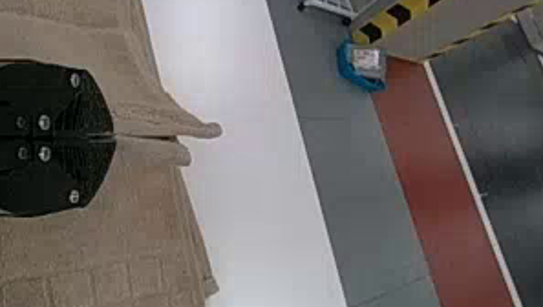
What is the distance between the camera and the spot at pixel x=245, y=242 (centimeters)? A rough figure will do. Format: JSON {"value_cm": 41}
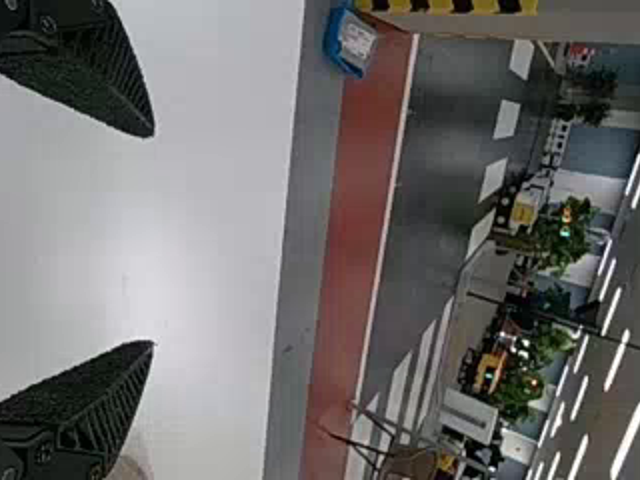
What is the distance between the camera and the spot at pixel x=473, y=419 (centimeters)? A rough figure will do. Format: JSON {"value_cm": 690}
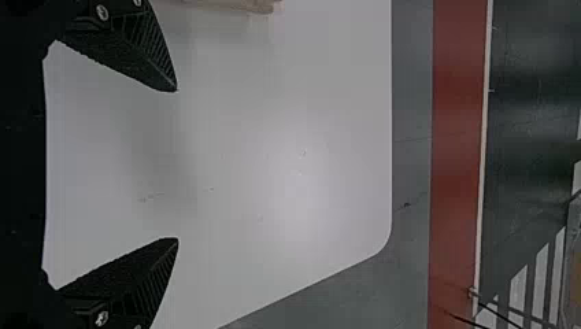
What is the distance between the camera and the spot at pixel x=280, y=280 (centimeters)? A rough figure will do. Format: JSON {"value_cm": 33}
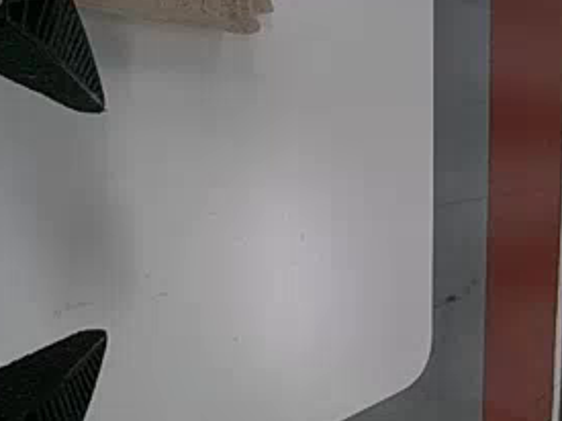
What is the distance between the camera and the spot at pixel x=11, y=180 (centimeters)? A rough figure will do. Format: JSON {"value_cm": 21}
